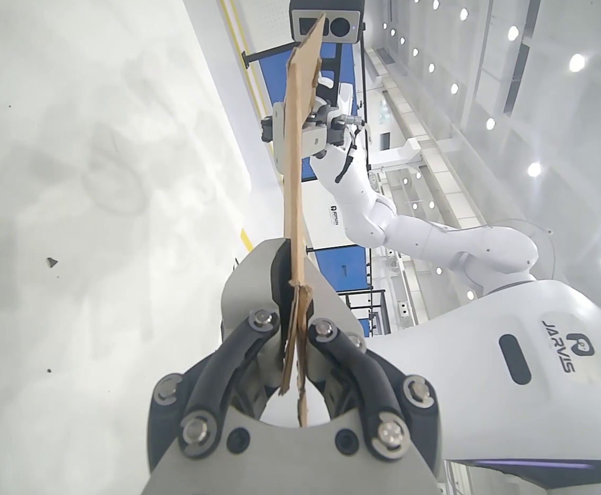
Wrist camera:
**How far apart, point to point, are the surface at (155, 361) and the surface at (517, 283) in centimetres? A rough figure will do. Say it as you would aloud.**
fifty-nine centimetres

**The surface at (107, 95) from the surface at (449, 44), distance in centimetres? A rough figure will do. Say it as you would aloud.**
six hundred eighty-three centimetres

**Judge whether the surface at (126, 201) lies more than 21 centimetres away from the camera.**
yes

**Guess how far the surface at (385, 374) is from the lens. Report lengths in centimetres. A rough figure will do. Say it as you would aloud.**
seven centimetres

